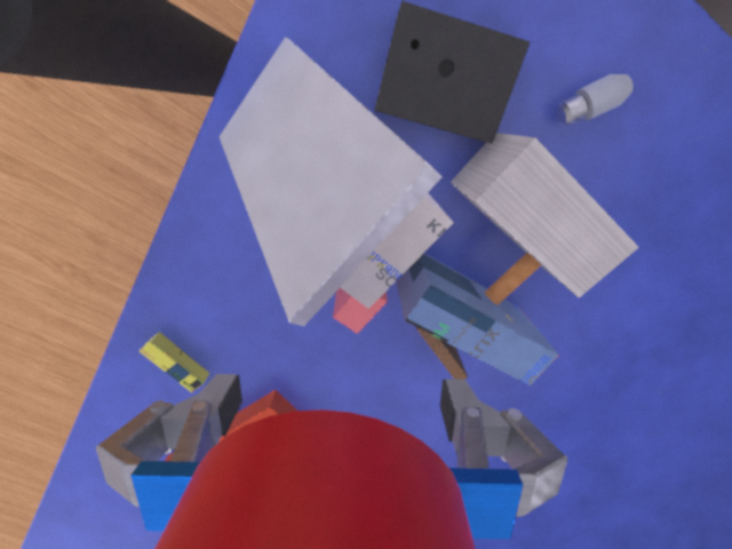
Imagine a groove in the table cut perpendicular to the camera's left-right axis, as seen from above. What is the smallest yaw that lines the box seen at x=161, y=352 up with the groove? Approx. 37°
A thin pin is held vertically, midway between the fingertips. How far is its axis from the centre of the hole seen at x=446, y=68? Approx. 6 inches
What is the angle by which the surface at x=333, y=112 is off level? Approx. 58°
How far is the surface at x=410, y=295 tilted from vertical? Approx. 0°
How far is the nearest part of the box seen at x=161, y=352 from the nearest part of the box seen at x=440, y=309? Approx. 7 inches
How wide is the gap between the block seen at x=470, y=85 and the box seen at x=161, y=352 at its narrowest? Approx. 10 inches
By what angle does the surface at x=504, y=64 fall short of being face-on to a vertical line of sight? Approx. 0°
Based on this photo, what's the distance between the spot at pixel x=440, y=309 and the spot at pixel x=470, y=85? Approx. 5 inches
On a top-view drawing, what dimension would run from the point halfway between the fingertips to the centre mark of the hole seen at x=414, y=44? Approx. 6 inches
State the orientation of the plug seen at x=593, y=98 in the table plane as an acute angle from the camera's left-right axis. Approx. 26°
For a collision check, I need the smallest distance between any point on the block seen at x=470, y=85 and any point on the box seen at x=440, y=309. Approx. 3 inches
